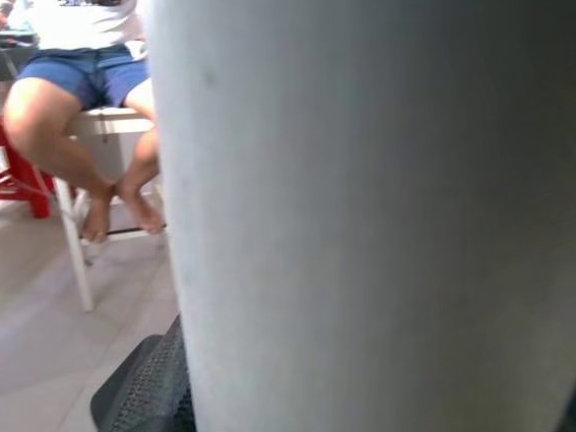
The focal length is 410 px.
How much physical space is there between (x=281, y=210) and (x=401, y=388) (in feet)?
0.10

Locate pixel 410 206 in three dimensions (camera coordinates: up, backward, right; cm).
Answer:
(0.1, -4.5, 1.3)

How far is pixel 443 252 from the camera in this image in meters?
0.05

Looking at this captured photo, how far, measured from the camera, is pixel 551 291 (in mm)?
50

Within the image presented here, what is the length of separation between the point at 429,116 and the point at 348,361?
0.104 ft

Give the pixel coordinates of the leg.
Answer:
(371, 220)

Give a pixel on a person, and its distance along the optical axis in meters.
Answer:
[76,88], 0.971 meters

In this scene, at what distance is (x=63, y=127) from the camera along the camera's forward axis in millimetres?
975

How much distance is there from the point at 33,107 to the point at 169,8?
107.2 centimetres

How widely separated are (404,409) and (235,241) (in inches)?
1.28

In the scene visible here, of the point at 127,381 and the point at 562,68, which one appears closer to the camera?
the point at 562,68

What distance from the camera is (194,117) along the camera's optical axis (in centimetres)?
4.8

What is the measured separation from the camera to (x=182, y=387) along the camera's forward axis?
0.06 meters

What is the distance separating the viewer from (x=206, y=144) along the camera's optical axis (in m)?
0.05

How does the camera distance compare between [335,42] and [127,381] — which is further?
[127,381]

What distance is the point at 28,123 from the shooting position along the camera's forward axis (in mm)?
921

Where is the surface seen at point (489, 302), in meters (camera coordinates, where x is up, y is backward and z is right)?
(-0.010, -0.049, 0.024)

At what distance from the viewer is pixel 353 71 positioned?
0.04 metres
